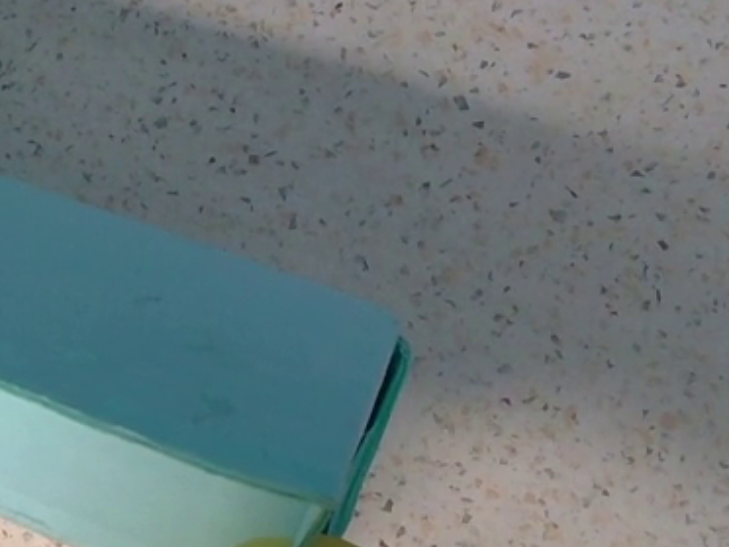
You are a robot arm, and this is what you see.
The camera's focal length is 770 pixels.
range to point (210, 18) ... 8.6 in
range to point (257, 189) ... 8.3 in
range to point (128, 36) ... 8.6 in
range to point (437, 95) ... 8.5 in
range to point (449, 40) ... 8.6 in
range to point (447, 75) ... 8.5 in
